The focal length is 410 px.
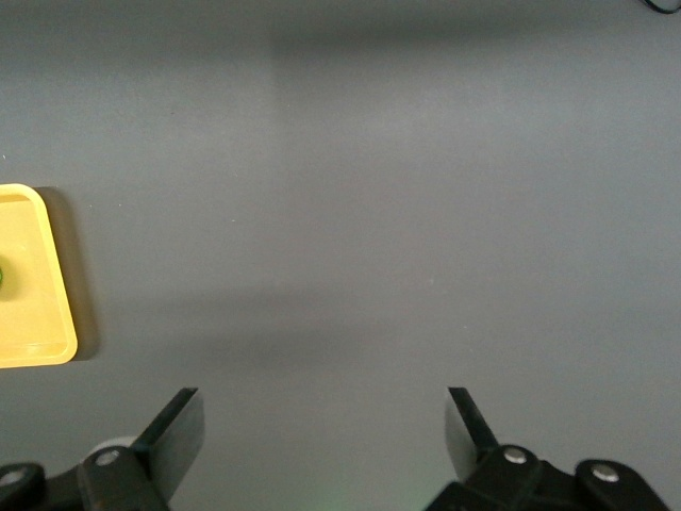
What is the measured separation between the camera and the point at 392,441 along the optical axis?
2.074 feet

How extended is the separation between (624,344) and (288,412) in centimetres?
50.2

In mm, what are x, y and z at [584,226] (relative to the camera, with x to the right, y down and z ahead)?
(328, -42, 555)

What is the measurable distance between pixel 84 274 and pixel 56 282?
3.5 centimetres

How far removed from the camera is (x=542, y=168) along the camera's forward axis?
0.543m

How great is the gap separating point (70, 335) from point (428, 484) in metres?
0.585

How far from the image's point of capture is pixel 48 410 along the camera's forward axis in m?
0.643

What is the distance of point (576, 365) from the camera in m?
0.596

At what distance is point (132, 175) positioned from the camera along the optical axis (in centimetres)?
56.3

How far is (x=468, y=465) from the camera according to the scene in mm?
118

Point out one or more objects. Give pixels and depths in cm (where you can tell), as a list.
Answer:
- apple [0,277]
- tray [43,320]: 60.5 cm

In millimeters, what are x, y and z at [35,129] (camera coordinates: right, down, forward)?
(-419, -174, 555)

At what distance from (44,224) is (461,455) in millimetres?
634

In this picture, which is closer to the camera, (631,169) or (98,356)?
(631,169)

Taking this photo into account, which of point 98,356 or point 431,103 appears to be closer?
point 431,103

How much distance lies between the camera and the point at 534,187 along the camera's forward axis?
54.8 cm

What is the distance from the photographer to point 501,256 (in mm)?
568

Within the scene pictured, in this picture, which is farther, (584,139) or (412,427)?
(412,427)
